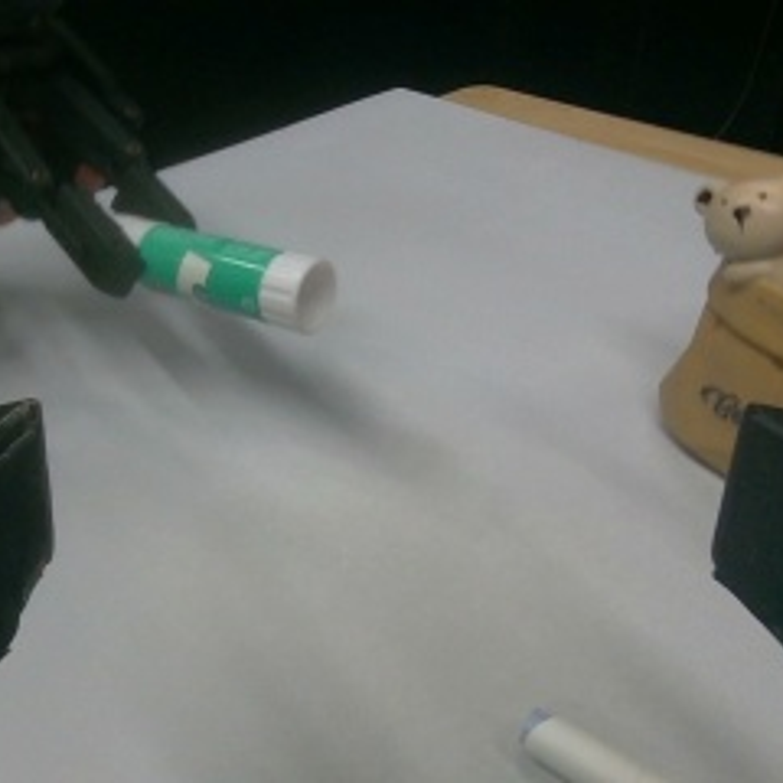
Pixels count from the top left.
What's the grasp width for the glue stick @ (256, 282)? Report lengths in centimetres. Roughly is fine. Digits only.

2

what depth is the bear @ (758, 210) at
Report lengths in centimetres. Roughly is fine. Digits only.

20

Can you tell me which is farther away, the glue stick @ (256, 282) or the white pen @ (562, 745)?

glue stick

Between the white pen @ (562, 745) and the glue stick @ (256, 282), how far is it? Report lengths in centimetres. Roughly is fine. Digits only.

16

